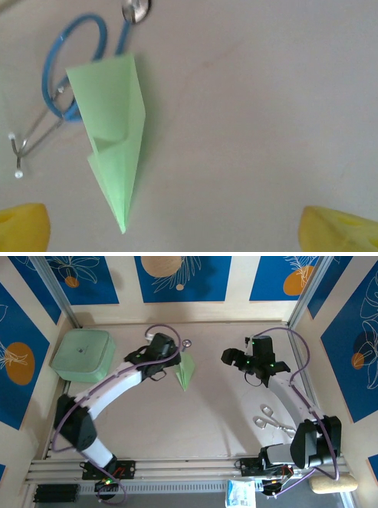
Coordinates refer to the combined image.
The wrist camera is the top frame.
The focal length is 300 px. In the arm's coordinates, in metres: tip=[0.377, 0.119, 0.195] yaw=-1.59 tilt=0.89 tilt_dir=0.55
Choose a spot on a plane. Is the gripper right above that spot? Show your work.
Plane: at (114, 135)
Going straight down, the gripper lands at: (298, 200)
Offset right in the picture ~ -0.189 m
Offset up in the picture ~ 0.067 m
Picture right, in the arm's axes = (cos(yaw), sin(yaw)) = (cos(-1.59), sin(-1.59)) = (-0.019, -1.000)
Picture up, in the arm's axes = (-sin(yaw), cos(yaw)) = (1.000, -0.019)
Move = offset right * picture right + offset up * picture up = -0.189 * (-0.019, -1.000) + 0.067 * (1.000, -0.019) = (0.071, 0.188) m
Goal = tip + move = (0.377, 0.119) + (0.071, 0.188) = (0.448, 0.307) m
Length of the move = sqrt(0.071**2 + 0.188**2) = 0.201 m
Lined up (within 0.02 m)? 0.201 >= 0.02, so no
